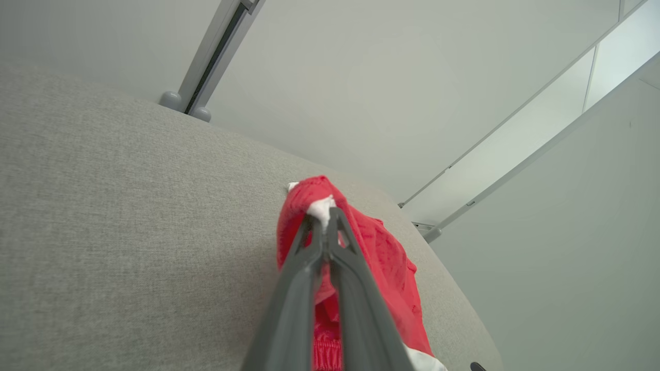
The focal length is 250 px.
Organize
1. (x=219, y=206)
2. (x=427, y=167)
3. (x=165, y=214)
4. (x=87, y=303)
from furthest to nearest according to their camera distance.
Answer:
(x=427, y=167) → (x=219, y=206) → (x=165, y=214) → (x=87, y=303)

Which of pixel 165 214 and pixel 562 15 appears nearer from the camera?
pixel 165 214

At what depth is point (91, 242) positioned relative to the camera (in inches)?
5.73

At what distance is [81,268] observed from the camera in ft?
0.438

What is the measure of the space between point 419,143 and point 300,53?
61.3cm

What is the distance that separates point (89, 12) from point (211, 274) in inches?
21.12

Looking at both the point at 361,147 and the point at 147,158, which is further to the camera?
the point at 361,147

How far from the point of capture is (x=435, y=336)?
1.230 ft

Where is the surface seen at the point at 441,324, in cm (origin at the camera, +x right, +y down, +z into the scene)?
(18.6, 21.5, 41.5)

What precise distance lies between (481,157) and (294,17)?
1.024 metres

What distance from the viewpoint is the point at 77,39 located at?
414 millimetres

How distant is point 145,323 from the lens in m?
0.138

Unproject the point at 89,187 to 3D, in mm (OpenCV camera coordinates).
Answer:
(-168, -6, 168)

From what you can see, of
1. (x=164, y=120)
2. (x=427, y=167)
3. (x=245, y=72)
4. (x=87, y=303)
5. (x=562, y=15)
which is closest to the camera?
(x=87, y=303)

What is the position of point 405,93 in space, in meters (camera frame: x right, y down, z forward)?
(0.242, -0.333, 0.810)

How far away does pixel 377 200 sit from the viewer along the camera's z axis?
65.9 cm

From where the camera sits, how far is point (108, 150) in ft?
0.662

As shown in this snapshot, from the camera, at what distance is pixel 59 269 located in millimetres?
126

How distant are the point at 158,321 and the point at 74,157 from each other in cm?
13.7

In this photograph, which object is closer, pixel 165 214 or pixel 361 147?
pixel 165 214

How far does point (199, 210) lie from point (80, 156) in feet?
0.305

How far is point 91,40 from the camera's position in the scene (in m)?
0.425

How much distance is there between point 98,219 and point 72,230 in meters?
0.016
